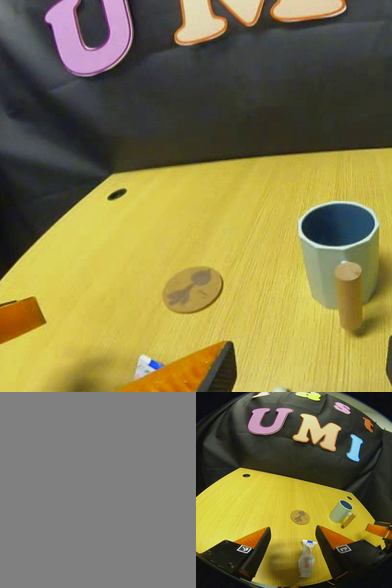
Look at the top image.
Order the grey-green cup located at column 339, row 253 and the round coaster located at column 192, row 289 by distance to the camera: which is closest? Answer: grey-green cup
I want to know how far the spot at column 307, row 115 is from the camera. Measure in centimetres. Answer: 63.4
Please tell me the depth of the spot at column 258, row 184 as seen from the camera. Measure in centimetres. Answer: 62.5
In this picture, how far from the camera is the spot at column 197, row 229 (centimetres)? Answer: 53.8
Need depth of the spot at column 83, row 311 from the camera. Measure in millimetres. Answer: 424
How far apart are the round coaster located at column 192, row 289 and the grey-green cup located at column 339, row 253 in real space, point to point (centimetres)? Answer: 21.8
